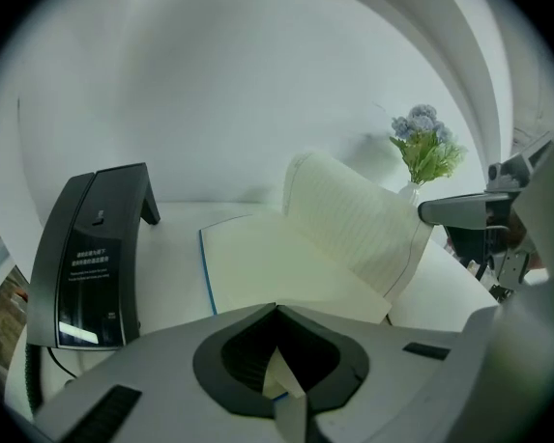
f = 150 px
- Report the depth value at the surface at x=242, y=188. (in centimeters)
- Around 30.1 centimeters.
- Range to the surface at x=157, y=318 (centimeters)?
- Around 9.1 centimeters.
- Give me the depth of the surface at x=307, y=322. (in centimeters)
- Around 7.5 centimeters.
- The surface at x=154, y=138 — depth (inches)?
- Around 8.1 inches.
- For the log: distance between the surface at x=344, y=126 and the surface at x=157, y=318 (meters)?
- Around 0.431 meters.
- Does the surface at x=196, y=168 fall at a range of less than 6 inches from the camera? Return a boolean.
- False
